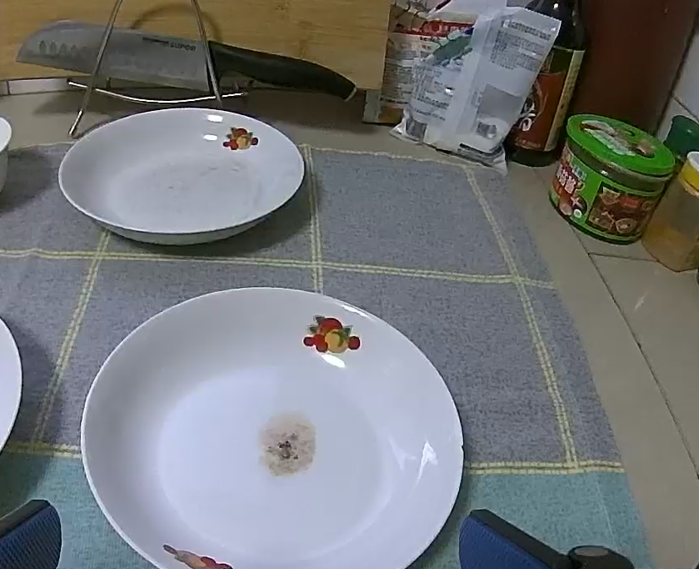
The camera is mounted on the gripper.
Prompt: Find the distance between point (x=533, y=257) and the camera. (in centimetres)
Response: 47.1 cm

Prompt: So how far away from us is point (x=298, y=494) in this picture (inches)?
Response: 11.2 in

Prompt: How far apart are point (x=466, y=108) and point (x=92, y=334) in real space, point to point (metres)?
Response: 0.379 m

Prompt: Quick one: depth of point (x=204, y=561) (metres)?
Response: 0.241 m

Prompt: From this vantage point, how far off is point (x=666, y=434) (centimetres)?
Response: 36.2 cm

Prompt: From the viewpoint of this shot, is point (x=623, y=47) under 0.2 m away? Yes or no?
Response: no

